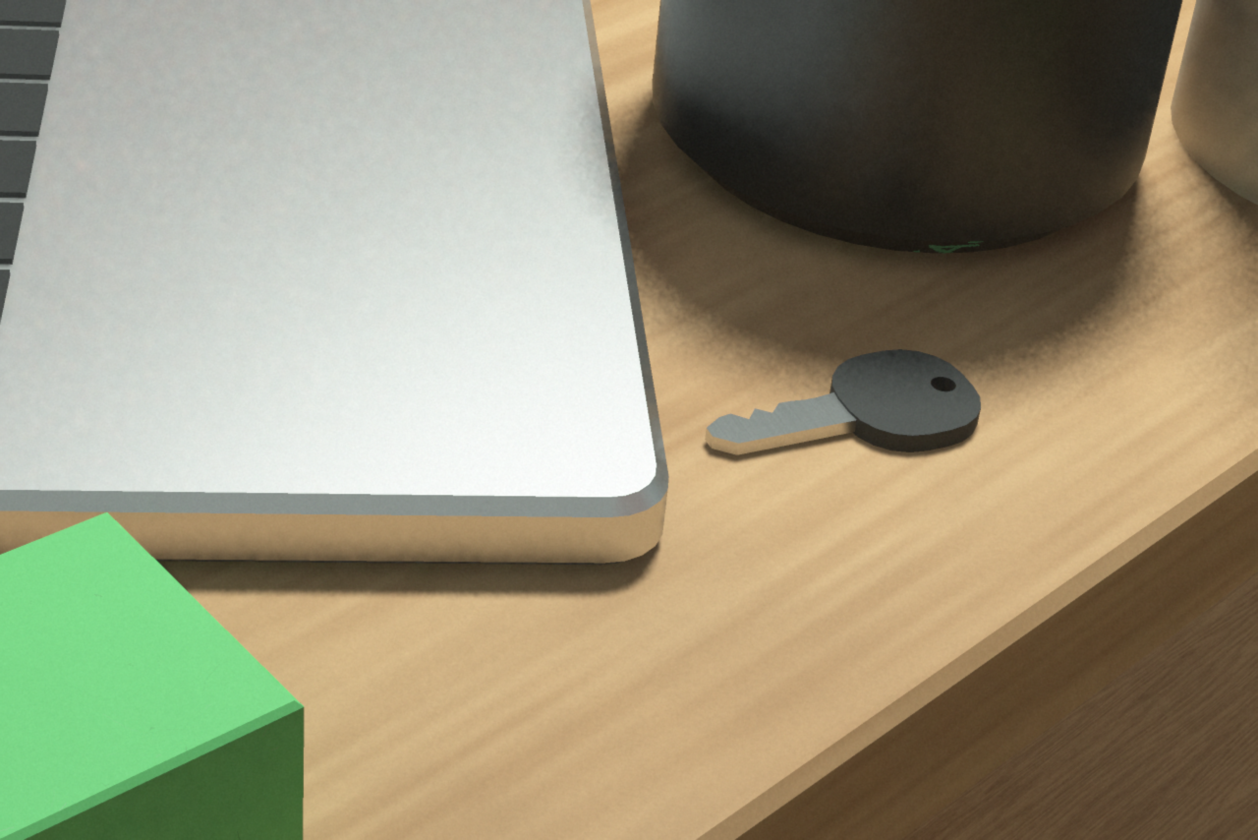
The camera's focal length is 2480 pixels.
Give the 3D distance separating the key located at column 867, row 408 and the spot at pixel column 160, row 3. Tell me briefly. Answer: Looks like 6.1 in.
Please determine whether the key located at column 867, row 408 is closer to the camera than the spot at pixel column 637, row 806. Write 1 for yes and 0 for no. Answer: 0
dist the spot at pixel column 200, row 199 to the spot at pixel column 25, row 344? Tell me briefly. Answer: approx 1.8 in
